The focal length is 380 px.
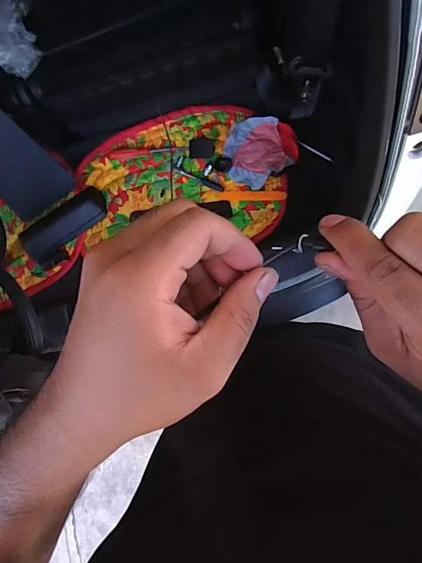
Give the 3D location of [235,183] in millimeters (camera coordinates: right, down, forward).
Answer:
(56, -223, 871)

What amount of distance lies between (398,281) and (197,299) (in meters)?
0.10

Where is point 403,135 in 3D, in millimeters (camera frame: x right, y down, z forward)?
(210, -159, 418)

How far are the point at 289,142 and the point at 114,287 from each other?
77.0cm

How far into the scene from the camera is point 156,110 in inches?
35.41

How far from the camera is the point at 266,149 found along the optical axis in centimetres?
84.1

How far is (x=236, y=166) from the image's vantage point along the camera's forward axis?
2.820 ft

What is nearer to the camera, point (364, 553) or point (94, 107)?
point (364, 553)

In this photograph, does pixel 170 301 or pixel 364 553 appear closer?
pixel 170 301

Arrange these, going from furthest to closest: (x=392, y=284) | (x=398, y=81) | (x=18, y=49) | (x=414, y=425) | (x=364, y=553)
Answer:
(x=18, y=49) → (x=398, y=81) → (x=414, y=425) → (x=364, y=553) → (x=392, y=284)

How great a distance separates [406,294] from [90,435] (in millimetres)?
153

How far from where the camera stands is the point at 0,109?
0.81 metres

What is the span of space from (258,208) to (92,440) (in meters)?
0.73

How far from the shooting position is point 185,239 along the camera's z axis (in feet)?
0.54

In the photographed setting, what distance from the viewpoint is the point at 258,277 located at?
19.2 centimetres

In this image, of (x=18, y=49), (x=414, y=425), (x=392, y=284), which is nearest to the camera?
(x=392, y=284)

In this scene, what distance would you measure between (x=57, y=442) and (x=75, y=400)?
24 mm

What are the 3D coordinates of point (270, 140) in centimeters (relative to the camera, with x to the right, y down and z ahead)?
(13.1, -31.0, 84.2)

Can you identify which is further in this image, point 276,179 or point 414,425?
point 276,179

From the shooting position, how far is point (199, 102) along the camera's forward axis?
2.919 ft

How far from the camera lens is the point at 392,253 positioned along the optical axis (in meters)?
0.17

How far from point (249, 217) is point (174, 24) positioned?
1.436 feet

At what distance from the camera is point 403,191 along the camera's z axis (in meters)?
0.53
